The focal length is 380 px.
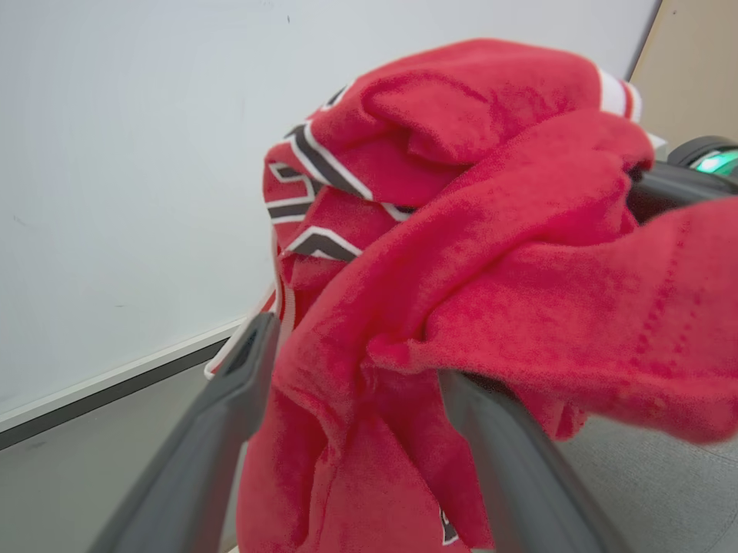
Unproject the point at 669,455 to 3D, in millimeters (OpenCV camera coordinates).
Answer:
(290, 173, 359)

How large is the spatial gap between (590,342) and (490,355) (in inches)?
0.75

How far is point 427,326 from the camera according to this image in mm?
92

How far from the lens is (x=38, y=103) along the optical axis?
0.415m

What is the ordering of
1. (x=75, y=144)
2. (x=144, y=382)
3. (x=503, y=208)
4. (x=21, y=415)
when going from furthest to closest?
(x=144, y=382) > (x=21, y=415) > (x=75, y=144) > (x=503, y=208)

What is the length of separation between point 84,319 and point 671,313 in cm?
70.0

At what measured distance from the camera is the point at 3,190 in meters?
0.424

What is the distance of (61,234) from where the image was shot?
19.13 inches

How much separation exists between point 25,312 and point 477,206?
2.158 feet

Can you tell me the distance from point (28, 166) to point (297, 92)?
39.9 cm

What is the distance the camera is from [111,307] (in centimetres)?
57.6

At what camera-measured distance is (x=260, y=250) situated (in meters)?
0.726

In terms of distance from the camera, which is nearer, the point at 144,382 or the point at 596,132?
the point at 596,132

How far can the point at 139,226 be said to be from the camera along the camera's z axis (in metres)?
0.553

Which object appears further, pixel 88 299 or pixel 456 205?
pixel 88 299

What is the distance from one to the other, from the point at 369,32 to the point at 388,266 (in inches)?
28.36

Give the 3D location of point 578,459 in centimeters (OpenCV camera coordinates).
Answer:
(22.7, 19.9, 40.5)

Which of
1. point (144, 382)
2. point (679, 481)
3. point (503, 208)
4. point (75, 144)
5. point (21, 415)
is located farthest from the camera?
point (144, 382)

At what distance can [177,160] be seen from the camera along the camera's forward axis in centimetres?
55.0

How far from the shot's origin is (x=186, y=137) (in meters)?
0.545

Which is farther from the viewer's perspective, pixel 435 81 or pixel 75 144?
pixel 75 144

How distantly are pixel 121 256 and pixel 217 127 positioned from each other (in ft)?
0.811

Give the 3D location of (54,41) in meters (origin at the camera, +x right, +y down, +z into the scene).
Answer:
(-0.358, -0.271, 0.402)
